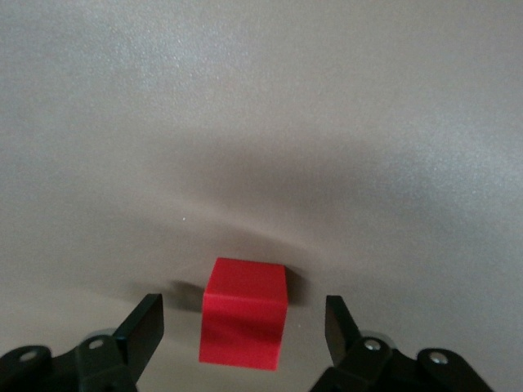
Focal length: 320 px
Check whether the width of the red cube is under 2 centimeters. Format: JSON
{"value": false}
